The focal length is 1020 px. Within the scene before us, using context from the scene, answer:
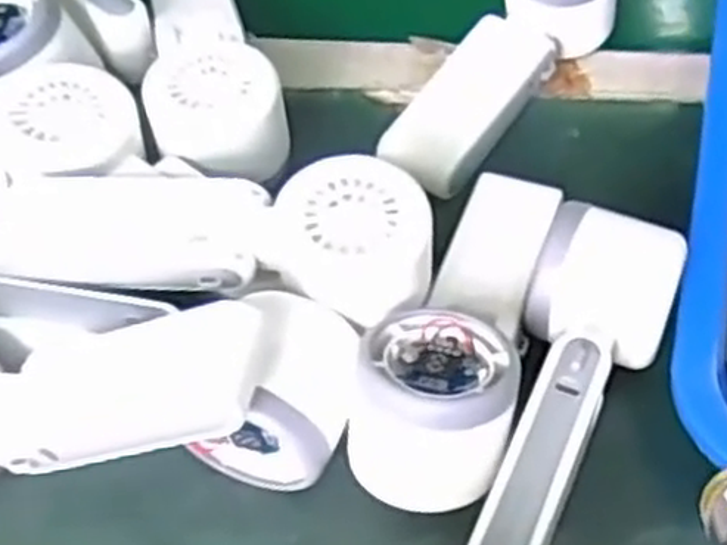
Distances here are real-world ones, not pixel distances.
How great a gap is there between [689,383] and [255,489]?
16.6 cm

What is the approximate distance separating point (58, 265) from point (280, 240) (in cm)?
8.8

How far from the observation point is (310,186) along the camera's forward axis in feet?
1.277

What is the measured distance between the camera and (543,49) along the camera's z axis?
0.504 metres

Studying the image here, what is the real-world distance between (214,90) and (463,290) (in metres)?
0.144

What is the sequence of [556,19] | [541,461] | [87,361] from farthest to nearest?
[556,19] > [87,361] > [541,461]

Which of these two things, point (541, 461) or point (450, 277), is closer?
point (541, 461)

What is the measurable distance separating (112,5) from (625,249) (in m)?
0.275

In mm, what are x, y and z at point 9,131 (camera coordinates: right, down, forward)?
(-141, -57, 444)

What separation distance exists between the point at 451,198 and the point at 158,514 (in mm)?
190

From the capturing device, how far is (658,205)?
509mm

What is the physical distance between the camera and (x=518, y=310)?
1.335 feet

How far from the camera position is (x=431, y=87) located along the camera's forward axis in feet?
1.637

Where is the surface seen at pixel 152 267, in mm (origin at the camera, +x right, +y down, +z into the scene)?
(-77, -2, 399)

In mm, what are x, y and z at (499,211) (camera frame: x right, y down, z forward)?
(60, -27, 446)

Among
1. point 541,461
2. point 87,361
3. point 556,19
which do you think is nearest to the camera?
point 541,461

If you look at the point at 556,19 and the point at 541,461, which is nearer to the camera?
the point at 541,461

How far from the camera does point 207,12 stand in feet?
1.709

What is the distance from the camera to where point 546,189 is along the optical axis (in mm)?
456

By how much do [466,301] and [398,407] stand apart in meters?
0.079

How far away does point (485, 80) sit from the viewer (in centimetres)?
49.8

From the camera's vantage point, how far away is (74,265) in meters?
0.408
